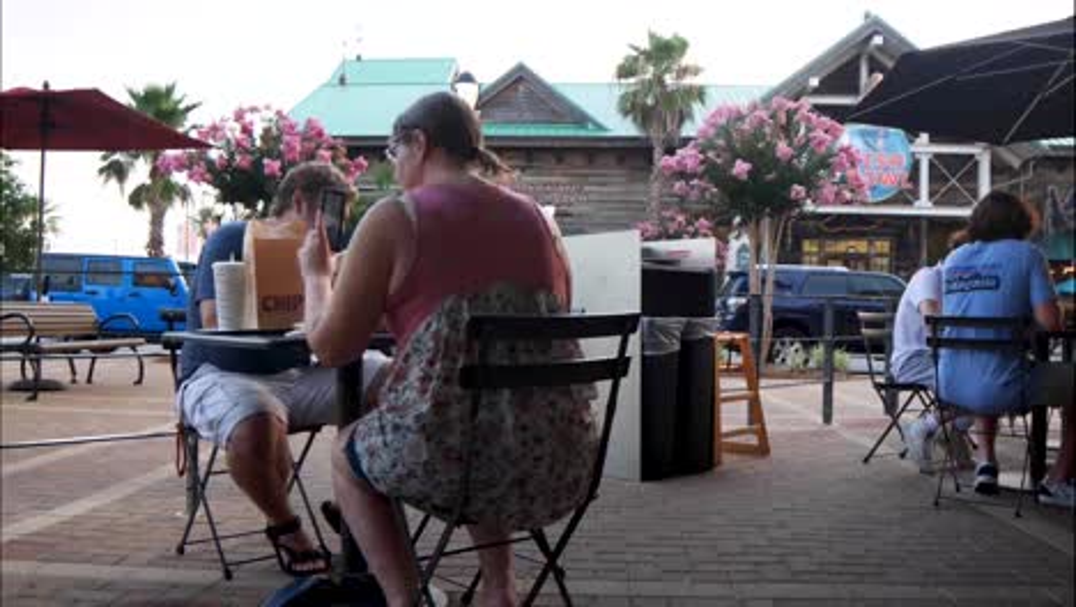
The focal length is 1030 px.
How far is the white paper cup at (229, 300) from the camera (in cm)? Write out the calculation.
Edges: (229, 261), (231, 330)
Actual size ~ 21.1 cm
Size in the image = sqrt((231 - 229)**2 + (330 - 261)**2) = 69 px
Distance from the camera = focal length * actual size / size in the image = 1030 * 21.1 / 69 = 315.0 cm
